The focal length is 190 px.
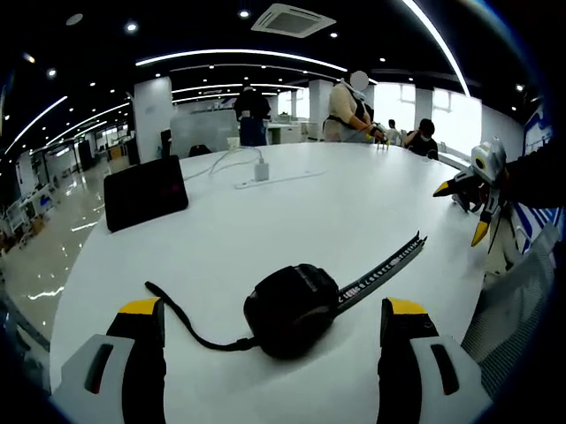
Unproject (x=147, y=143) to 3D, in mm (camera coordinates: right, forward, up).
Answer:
(-3367, 3722, 1855)

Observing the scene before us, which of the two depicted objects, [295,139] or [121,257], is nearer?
[121,257]

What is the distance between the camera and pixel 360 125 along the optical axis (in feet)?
4.357

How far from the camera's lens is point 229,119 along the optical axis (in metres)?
1.088

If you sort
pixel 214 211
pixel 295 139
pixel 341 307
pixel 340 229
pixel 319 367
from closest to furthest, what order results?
pixel 319 367, pixel 341 307, pixel 340 229, pixel 214 211, pixel 295 139

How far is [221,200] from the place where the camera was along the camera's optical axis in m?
0.461

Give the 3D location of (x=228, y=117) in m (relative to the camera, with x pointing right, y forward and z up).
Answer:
(-0.322, 1.081, 0.645)

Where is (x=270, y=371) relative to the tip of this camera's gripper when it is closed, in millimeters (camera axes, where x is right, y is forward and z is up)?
(-11, 21, -95)

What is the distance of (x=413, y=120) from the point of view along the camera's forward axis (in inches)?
144.98

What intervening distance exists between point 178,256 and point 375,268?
1.037 ft

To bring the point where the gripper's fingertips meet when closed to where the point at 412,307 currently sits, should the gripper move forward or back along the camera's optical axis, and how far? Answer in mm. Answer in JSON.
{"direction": "back", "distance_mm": 34}

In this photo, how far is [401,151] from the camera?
140.1 cm

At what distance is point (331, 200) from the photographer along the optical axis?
0.457 metres

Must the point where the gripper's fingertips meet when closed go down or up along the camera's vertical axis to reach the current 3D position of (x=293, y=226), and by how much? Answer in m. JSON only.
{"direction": "up", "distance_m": 0.037}

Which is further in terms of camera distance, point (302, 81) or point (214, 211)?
point (302, 81)

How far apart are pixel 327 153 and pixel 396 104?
5253 millimetres

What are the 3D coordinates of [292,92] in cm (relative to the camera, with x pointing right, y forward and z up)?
(50.4, 550.8, 428.7)

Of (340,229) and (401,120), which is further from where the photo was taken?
(401,120)

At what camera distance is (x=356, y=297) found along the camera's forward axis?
20.4cm

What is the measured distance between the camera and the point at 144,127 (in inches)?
138.15

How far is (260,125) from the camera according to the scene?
103.09 inches

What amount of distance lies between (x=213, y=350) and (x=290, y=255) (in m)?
0.181

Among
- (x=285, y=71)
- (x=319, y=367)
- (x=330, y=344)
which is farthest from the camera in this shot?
(x=285, y=71)

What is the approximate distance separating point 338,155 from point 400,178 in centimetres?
38.5

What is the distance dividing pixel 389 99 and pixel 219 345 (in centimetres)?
637.2

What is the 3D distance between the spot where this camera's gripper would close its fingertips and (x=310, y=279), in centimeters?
3.1

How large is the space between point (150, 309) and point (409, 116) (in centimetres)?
598.0
